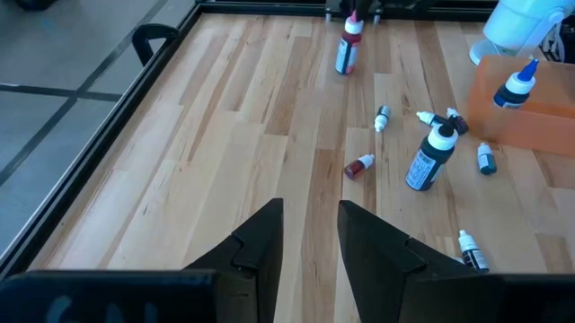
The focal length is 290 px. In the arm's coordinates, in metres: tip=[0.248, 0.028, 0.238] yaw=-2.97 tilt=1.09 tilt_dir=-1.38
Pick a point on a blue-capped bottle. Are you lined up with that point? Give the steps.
Blue-capped bottle: pixel (512, 95)
Where the gripper would land if lowered vertically: below the picture
Error right in the picture ≈ 0.266 m
Error up in the picture ≈ 0.250 m
Picture right, in the arm's axes = (cos(yaw), sin(yaw)) = (cos(-2.97), sin(-2.97)) = (-0.985, -0.171)
Picture up, in the arm's axes = (-sin(yaw), cos(yaw)) = (0.171, -0.985)
Move = error right * picture right + error up * picture up = 0.266 * (-0.985, -0.171) + 0.250 * (0.171, -0.985) = (-0.219, -0.292) m
Target = tip + move = (0.248, 0.028) + (-0.219, -0.292) = (0.029, -0.264) m
Length of the move = sqrt((-0.219)^2 + (-0.292)^2) = 0.365 m
Lined up (within 0.02 m)? 0.365 >= 0.02, so no
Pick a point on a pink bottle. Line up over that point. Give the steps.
Pink bottle: pixel (346, 59)
Where the gripper would land if lowered vertically: below the picture
Error right in the picture ≈ 0.079 m
Error up in the picture ≈ 0.403 m
Picture right, in the arm's axes = (cos(yaw), sin(yaw)) = (cos(-2.97), sin(-2.97)) = (-0.985, -0.171)
Picture up, in the arm's axes = (-sin(yaw), cos(yaw)) = (0.171, -0.985)
Move = error right * picture right + error up * picture up = 0.079 * (-0.985, -0.171) + 0.403 * (0.171, -0.985) = (-0.009, -0.410) m
Target = tip + move = (0.248, 0.028) + (-0.009, -0.410) = (0.239, -0.382) m
Length of the move = sqrt((-0.009)^2 + (-0.410)^2) = 0.410 m
Lined up to begin with (within 0.02 m)? 0.410 >= 0.02, so no
